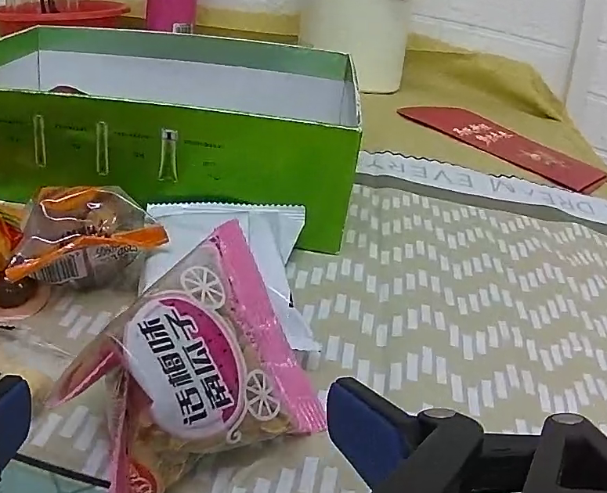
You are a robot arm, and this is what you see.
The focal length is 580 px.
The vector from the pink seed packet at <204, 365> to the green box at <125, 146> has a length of 6.9 inches.
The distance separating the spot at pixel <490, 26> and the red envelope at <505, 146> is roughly 10.8 inches.
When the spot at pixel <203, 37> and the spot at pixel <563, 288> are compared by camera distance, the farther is the spot at pixel <203, 37>.
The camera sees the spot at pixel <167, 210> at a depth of 10.7 inches.
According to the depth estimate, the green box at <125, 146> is 11.3 inches from the camera.
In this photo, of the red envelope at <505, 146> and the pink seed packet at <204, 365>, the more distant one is the red envelope.
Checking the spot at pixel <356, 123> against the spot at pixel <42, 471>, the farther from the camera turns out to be the spot at pixel <356, 123>.
